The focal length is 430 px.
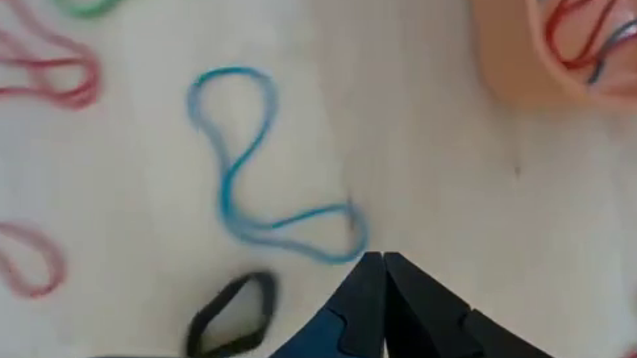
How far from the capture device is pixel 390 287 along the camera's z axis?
0.085 meters

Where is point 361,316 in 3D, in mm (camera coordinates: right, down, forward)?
(7, 23, 69)

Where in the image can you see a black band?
(229, 315)

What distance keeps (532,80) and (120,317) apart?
0.216m

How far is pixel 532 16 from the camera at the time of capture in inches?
5.33

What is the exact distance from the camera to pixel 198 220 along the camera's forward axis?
21.3 centimetres

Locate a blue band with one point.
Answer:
(229, 180)

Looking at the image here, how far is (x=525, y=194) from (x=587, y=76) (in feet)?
0.214

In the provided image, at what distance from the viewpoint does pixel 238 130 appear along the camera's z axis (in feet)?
0.702

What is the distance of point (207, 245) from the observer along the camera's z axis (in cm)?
21.3

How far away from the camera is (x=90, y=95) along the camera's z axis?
214 millimetres

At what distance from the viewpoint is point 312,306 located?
0.213 m

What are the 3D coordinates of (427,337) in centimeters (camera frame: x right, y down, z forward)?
(1.7, 2.5, 6.5)

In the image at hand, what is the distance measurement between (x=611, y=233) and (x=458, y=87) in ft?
0.361

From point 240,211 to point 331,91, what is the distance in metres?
0.075

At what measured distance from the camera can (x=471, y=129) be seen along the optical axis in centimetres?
21.4
